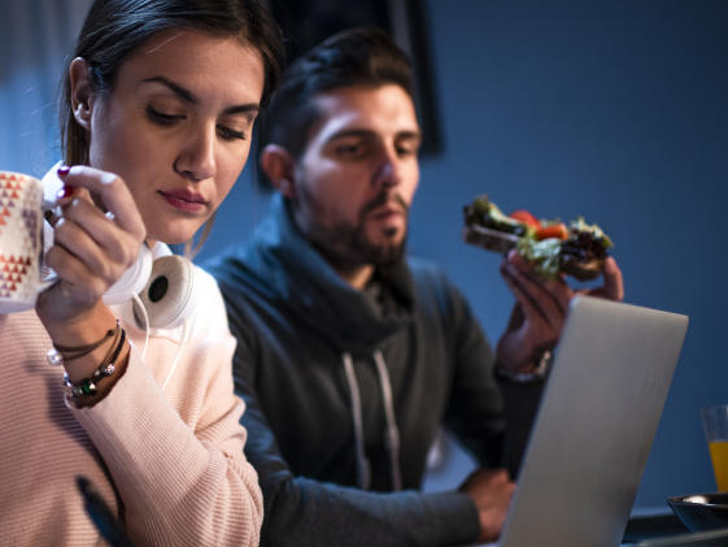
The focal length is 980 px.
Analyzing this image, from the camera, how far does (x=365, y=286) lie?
210 cm

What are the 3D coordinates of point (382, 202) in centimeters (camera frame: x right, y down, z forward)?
(4, -15, 202)

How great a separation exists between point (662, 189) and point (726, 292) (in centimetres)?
31

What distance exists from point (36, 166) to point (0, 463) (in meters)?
0.55

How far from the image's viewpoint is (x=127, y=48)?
1173 millimetres

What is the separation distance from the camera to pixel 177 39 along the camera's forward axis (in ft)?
3.88

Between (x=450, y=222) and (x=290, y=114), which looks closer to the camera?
(x=290, y=114)

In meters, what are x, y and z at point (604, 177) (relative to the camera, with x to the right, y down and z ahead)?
(0.63, -0.26, 2.69)

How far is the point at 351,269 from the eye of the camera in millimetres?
2083

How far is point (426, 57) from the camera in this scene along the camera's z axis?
2882 millimetres

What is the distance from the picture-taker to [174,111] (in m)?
1.16

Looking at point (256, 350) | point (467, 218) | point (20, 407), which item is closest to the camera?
point (20, 407)

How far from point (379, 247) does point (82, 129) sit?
0.87 metres

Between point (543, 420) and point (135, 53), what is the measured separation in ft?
2.32

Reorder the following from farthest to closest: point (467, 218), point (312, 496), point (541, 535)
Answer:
point (467, 218), point (312, 496), point (541, 535)

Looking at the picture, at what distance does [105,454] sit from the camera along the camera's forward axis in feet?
3.37

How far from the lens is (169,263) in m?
1.21

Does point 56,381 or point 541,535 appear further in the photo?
point 56,381

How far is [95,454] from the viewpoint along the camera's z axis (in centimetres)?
107

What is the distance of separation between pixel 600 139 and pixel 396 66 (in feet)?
2.66

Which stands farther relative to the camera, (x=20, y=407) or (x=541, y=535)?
(x=20, y=407)

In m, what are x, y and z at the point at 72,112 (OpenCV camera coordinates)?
(-0.38, -0.21, 1.26)

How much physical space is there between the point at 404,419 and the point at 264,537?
2.14ft
